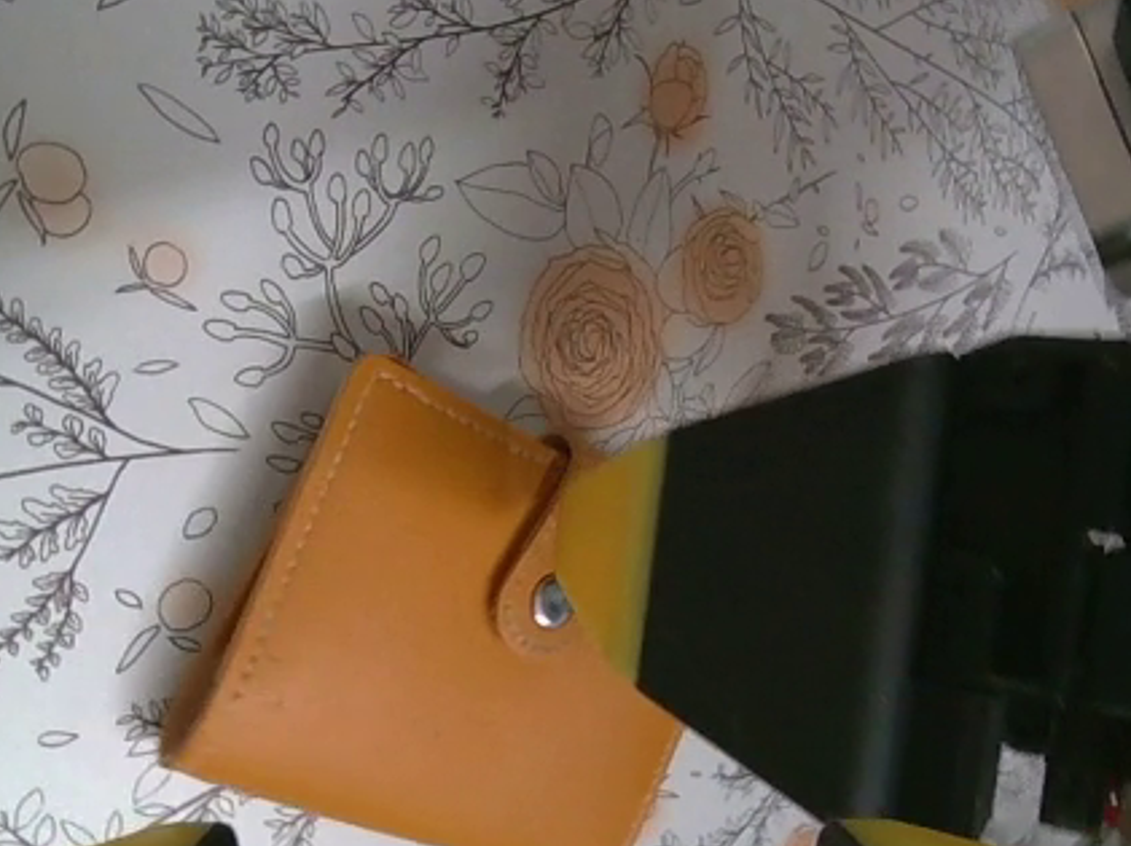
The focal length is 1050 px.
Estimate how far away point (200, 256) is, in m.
0.166
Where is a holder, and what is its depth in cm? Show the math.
Pixel: (409, 659)
Edge pixels: (376, 828), (568, 462)
Size in the image = sqrt((568 - 376)^2 + (828 - 462)^2) = 413 px
Real size: about 7.5 cm
Depth = focal length * real size / size in the image = 1050 * 7.5 / 413 = 19.1 cm
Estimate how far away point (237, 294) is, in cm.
17.0
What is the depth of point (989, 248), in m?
0.302
